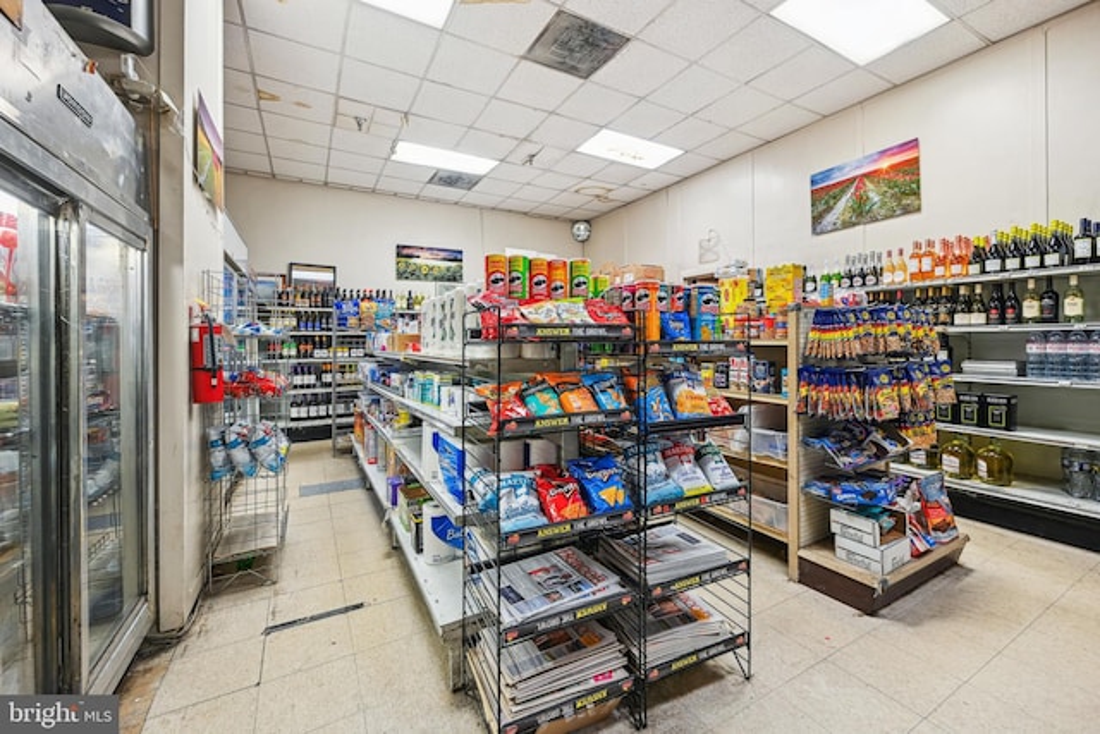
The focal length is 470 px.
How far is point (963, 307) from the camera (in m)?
3.859
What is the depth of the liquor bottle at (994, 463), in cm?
365.6
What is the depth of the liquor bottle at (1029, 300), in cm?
345.5
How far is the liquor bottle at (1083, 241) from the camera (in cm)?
313.6
